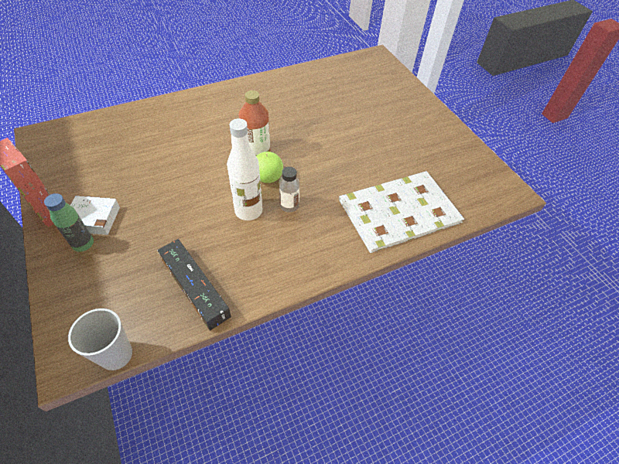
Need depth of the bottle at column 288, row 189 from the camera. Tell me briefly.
About 86 cm.
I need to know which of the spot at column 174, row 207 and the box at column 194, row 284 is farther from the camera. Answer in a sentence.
The spot at column 174, row 207, it's more distant.
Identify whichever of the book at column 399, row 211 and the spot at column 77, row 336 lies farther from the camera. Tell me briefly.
The book at column 399, row 211.
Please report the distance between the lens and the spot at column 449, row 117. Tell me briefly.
114 cm.
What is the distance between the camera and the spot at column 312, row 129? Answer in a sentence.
I'd estimate 108 cm.
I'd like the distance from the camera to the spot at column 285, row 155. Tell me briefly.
102 cm, roughly.
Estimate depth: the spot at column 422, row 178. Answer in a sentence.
I'd estimate 98 cm.
